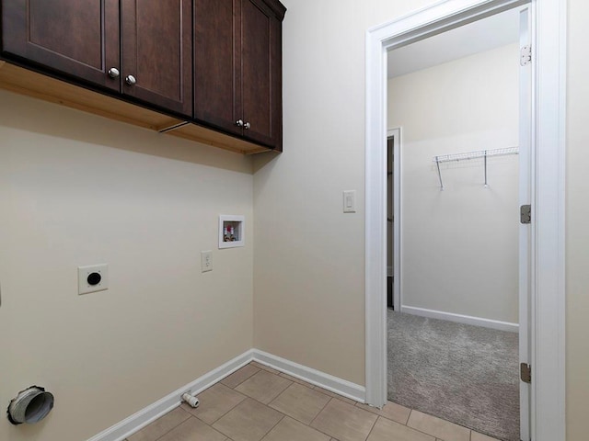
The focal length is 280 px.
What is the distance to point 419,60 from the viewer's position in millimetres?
2773

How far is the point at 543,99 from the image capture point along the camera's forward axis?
1.13m

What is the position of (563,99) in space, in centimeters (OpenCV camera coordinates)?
(107, -48, 110)

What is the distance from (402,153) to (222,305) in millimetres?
2456

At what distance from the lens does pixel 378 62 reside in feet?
4.92

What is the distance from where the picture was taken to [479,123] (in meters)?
2.65

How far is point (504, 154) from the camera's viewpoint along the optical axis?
2.53 metres

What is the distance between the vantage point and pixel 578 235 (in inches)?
42.6

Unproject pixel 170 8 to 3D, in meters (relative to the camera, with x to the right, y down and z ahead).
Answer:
(-0.53, -0.92, 1.19)

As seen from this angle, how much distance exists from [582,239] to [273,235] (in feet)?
4.97

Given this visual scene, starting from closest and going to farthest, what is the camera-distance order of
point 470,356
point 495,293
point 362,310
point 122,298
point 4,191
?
1. point 4,191
2. point 122,298
3. point 362,310
4. point 470,356
5. point 495,293

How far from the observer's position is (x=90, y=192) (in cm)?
119

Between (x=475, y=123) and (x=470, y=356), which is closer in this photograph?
(x=470, y=356)

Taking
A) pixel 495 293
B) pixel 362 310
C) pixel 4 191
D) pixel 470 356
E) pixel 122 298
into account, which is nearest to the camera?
pixel 4 191

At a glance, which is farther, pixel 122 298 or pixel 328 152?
pixel 328 152

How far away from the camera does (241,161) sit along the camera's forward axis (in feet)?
6.30

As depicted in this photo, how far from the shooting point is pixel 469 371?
187cm

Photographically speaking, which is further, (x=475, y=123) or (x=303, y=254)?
(x=475, y=123)

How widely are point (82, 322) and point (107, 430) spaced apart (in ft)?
1.69

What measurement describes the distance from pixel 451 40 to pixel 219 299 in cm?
295

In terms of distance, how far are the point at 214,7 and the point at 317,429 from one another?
215 cm

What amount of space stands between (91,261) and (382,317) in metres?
1.44

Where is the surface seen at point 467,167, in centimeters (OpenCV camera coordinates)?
(170, -52, 270)
